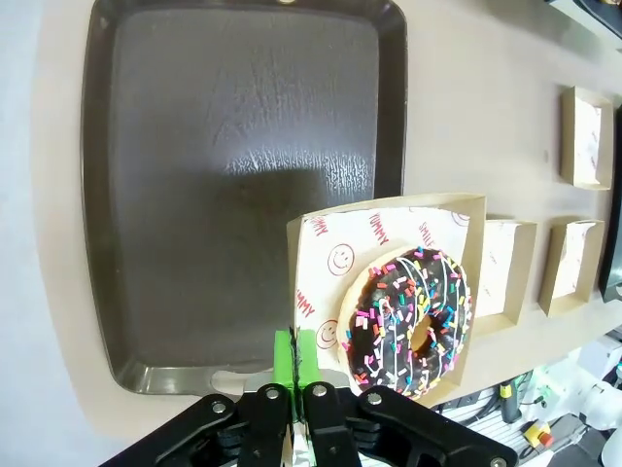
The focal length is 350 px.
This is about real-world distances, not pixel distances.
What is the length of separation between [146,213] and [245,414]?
9.88 inches

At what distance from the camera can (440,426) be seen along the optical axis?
0.080 meters

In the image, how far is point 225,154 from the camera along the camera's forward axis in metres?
0.300

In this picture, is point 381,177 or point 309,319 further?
point 381,177

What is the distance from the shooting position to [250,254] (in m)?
0.328

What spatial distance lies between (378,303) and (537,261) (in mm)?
413

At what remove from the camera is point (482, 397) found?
691 millimetres

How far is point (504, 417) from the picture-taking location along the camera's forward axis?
70.9 cm

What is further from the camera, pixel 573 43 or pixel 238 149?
pixel 573 43

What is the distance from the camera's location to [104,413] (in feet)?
1.070

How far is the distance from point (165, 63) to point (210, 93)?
0.051 meters

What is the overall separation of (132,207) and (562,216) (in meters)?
0.570

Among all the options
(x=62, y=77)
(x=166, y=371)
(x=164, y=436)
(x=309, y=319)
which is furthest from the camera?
(x=166, y=371)

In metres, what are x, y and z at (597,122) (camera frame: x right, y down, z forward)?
(0.497, -0.201, 0.425)

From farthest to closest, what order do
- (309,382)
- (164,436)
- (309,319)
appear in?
1. (309,319)
2. (309,382)
3. (164,436)

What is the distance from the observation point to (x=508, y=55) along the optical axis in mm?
355

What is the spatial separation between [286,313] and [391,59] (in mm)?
274

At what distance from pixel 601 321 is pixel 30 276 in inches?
38.63

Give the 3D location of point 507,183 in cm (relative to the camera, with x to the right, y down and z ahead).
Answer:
(25.8, -7.3, 39.4)

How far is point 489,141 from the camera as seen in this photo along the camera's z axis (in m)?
0.373

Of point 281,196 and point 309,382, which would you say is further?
point 281,196

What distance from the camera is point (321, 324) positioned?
0.570 ft

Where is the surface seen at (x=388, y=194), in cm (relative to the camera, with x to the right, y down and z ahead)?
(8.1, -4.5, 33.4)
